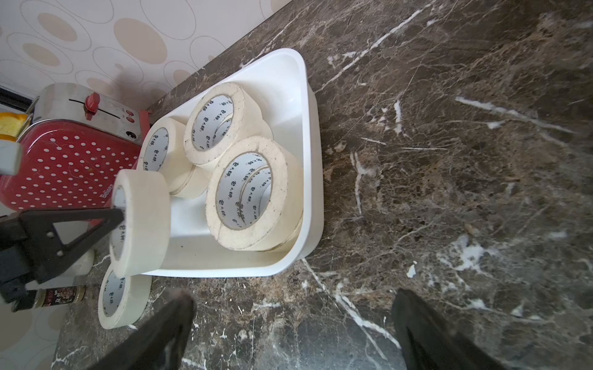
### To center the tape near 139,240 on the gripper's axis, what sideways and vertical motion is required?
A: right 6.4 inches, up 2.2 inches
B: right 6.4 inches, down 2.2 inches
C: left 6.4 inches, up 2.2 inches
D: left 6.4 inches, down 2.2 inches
D: left 6.4 inches, down 2.2 inches

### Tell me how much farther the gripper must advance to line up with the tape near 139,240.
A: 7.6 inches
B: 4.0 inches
B: 4.0 inches

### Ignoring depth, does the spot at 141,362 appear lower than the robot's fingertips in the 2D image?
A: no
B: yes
B: yes

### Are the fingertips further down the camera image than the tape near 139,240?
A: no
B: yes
B: yes

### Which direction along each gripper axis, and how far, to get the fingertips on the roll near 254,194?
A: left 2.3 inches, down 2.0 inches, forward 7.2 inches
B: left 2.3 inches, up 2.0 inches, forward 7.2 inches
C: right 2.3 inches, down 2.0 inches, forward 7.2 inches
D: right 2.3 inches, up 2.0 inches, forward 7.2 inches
A: left 2.3 inches, down 2.0 inches, forward 7.2 inches

